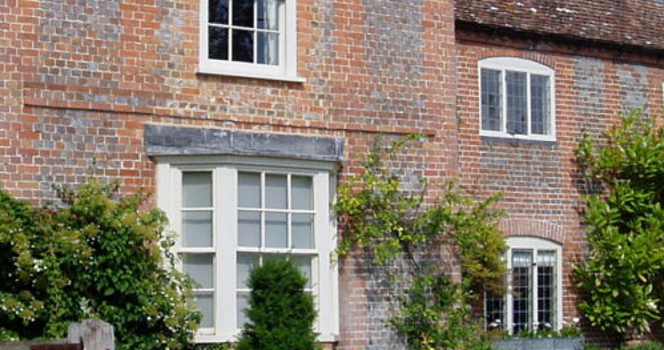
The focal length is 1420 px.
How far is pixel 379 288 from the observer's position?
59.0ft

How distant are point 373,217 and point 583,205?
691cm

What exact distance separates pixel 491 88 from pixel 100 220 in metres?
9.10

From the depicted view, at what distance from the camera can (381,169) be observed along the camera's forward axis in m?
18.0

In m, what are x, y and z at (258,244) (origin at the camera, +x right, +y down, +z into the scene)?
(-0.86, 0.81, 16.65)

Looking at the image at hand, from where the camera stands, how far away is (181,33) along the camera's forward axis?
16560mm

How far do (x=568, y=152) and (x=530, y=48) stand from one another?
188 centimetres

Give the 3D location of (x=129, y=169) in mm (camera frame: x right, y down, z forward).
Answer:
(-2275, -60, 15953)

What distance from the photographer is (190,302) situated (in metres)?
15.7

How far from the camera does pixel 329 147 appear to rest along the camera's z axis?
17.4m

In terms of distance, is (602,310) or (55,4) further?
(602,310)

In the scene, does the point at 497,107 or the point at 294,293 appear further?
the point at 497,107

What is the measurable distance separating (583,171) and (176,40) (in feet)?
31.0

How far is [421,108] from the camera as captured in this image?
61.2 ft

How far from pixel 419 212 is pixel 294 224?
202cm

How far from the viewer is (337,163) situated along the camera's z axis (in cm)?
1753

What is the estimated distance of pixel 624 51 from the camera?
24.4 meters

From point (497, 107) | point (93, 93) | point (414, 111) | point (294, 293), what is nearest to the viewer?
point (294, 293)

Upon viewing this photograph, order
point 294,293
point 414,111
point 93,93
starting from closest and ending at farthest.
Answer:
point 294,293 < point 93,93 < point 414,111

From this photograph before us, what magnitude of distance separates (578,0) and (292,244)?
962cm

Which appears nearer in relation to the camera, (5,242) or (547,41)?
(5,242)

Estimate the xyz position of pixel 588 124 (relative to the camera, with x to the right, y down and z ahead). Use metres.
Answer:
(4.29, -0.85, 23.81)

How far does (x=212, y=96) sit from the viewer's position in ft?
54.9
